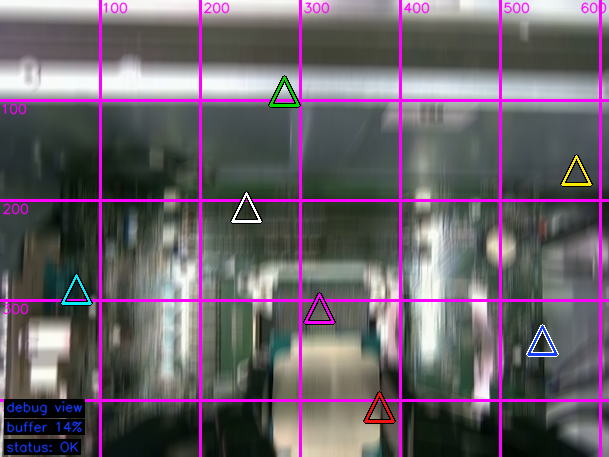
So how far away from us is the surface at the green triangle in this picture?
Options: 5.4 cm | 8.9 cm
8.9 cm
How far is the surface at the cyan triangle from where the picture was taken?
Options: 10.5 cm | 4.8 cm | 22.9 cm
22.9 cm
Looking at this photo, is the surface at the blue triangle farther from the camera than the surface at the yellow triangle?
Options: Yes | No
Yes
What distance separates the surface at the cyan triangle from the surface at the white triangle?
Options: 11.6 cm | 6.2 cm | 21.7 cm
11.6 cm
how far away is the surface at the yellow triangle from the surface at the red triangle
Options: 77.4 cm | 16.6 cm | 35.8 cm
16.6 cm
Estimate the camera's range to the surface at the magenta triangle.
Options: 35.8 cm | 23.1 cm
23.1 cm
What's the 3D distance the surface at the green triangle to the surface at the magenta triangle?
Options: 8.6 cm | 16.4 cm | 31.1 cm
16.4 cm
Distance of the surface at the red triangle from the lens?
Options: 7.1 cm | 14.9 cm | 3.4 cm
14.9 cm
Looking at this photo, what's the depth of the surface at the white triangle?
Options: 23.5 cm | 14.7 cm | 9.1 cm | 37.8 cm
23.5 cm
